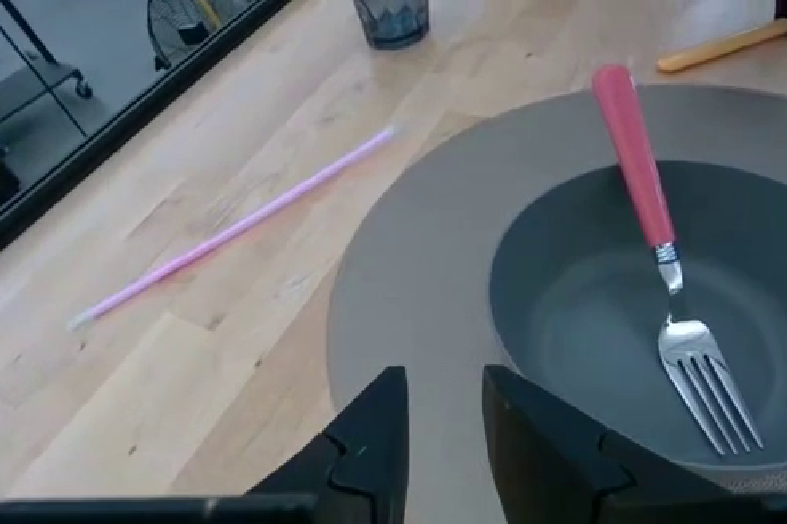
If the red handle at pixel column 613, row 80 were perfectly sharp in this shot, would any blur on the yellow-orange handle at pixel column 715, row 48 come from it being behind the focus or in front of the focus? behind the focus
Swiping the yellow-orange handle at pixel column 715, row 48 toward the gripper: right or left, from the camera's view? left
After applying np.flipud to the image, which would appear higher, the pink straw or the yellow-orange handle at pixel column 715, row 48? the pink straw
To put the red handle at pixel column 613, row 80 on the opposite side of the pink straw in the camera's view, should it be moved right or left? left
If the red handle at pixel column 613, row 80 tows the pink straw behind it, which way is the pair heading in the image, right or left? right
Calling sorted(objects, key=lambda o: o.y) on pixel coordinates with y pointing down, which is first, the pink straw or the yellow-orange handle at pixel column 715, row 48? the yellow-orange handle
